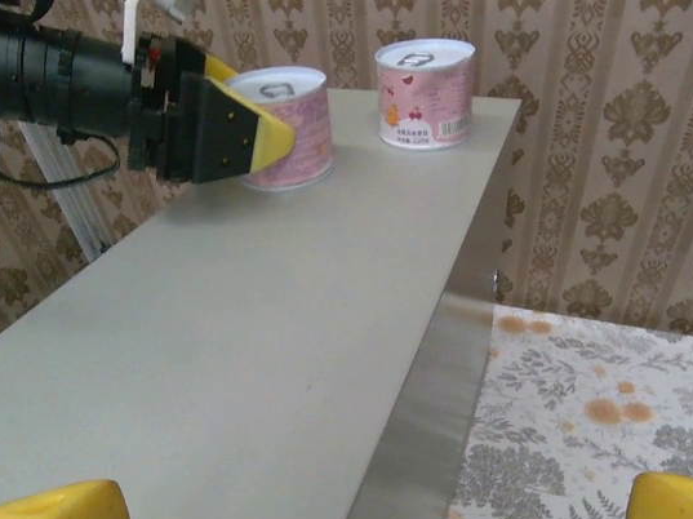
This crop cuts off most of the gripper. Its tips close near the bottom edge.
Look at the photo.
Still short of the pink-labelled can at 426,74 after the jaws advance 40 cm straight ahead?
no
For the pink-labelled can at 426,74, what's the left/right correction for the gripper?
Probably 4.0 cm right.
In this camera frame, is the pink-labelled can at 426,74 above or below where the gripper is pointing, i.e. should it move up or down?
Up from the camera's view.
